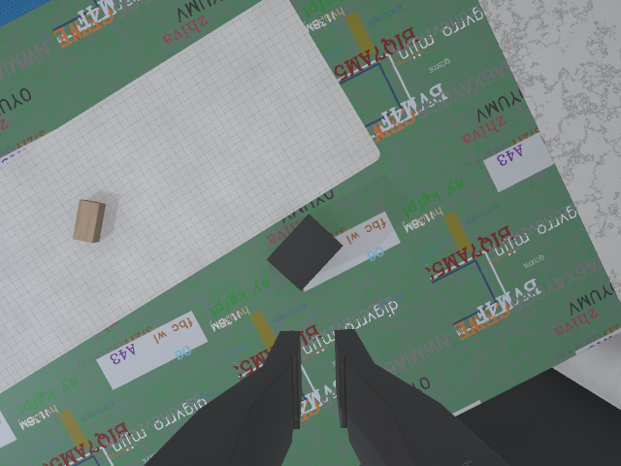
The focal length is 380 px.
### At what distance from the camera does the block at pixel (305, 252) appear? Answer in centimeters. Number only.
38.1

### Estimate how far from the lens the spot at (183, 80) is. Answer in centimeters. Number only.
42.3

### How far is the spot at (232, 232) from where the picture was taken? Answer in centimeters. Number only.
43.2

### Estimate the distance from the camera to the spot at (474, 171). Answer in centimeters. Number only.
43.4

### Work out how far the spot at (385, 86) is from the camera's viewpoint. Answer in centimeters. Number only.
42.8

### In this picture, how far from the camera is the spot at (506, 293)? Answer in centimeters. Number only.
44.2

